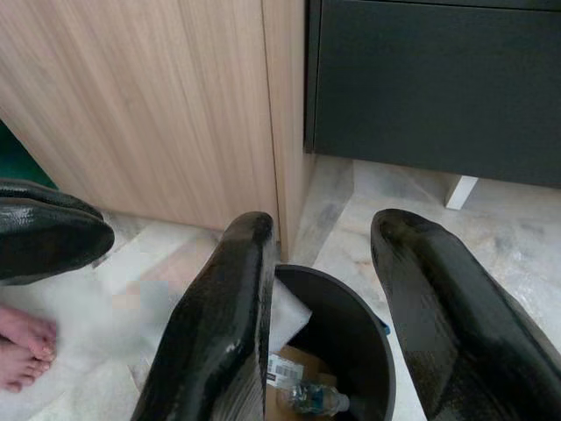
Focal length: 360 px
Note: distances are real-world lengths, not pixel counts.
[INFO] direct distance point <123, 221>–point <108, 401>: 0.418 m.
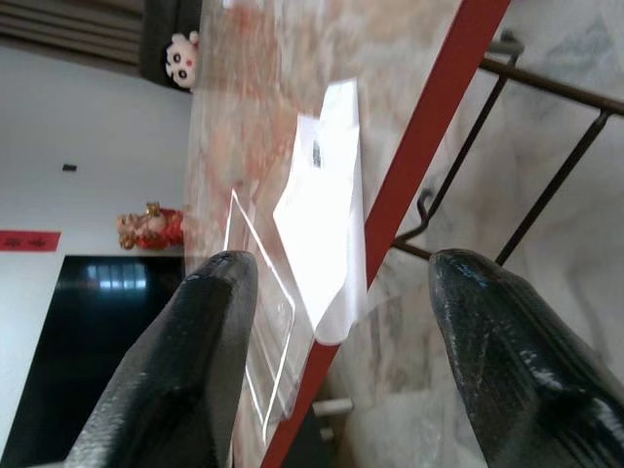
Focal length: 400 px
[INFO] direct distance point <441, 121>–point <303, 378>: 0.154 m.
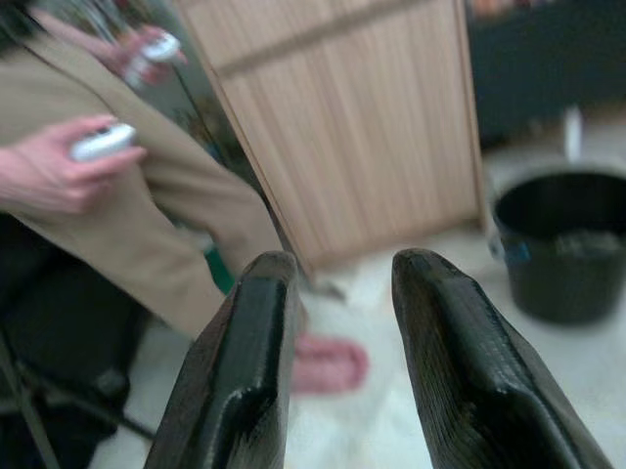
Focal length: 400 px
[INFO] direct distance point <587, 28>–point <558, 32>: 0.068 m.
